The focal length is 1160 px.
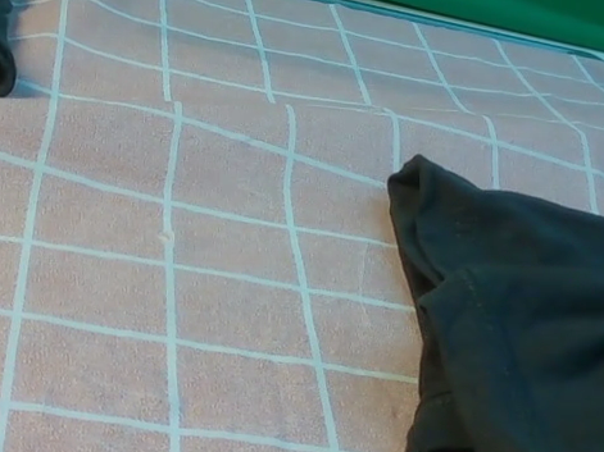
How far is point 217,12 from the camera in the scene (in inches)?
23.27

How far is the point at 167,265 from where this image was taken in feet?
1.29

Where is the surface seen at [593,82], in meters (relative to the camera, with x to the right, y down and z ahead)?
(0.161, -0.080, 0.659)

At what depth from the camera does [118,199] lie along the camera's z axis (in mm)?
418

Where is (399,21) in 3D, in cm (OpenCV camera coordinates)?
(5.4, -11.5, 65.5)

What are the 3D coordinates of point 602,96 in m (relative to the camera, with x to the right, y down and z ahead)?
(0.162, -0.070, 0.640)

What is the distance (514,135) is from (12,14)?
0.24m

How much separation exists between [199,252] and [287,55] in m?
0.19

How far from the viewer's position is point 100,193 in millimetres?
417

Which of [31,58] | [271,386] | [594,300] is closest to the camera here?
[271,386]

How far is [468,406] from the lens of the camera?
0.33m

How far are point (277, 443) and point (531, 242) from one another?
0.507 ft

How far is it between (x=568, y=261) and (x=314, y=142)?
11.3 centimetres

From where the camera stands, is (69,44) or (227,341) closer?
(227,341)

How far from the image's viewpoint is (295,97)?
537 millimetres

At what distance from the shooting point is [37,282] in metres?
0.37

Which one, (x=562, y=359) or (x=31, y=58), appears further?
(x=31, y=58)

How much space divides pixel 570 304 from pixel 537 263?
4.4cm

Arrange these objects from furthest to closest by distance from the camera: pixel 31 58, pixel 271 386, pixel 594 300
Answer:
pixel 31 58
pixel 594 300
pixel 271 386

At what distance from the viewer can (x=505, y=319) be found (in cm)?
37.7

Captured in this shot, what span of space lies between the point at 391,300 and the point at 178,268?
7.8 centimetres

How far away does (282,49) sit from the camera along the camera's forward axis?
575mm

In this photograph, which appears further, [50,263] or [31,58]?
[31,58]
